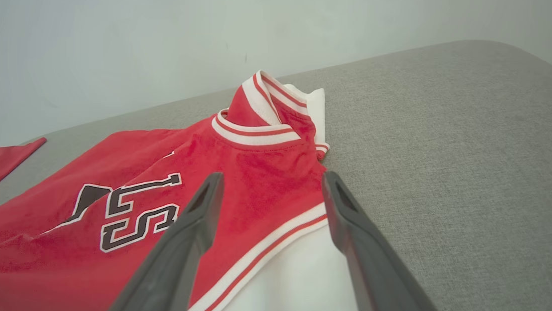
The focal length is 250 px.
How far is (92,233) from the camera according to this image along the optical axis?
21.0cm

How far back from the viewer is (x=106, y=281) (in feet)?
0.580

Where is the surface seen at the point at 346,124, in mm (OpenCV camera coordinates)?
(75, -33, 258)

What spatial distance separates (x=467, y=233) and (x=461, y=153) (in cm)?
7.6

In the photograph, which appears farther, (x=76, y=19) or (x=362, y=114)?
(x=76, y=19)

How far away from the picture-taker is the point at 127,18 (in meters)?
0.499

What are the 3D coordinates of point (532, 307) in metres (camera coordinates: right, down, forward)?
(0.138, 0.082, 0.120)

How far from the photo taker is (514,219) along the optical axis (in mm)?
151

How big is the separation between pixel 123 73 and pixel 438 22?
70.1cm

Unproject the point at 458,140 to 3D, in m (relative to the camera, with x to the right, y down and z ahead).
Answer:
(0.162, -0.013, 0.210)

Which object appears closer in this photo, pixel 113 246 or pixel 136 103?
pixel 113 246

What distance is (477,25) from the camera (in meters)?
0.468

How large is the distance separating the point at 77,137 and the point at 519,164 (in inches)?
22.99

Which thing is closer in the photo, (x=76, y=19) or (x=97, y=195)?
(x=97, y=195)

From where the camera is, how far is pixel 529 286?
0.413 ft

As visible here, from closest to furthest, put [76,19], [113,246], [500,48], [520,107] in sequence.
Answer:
[113,246] → [520,107] → [500,48] → [76,19]

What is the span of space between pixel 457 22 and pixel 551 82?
0.295m

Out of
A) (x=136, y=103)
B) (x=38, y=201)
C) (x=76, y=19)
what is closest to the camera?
(x=38, y=201)

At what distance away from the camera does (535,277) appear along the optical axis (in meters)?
0.127

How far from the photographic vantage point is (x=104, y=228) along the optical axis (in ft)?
0.692

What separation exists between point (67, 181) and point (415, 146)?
1.197ft

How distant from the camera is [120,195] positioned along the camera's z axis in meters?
0.220

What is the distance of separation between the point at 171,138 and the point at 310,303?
0.233 m
